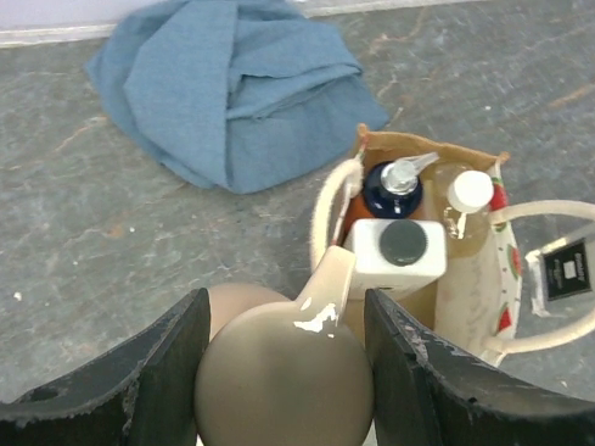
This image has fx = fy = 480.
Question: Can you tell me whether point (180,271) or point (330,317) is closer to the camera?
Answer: Point (330,317).

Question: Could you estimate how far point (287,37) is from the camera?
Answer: 0.563 m.

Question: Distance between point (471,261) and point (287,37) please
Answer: 0.329 m.

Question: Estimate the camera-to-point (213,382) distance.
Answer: 0.116 m.

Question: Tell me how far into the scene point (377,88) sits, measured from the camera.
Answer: 0.606 m.

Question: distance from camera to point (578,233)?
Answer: 0.448 m.

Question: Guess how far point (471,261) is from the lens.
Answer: 0.465 m.

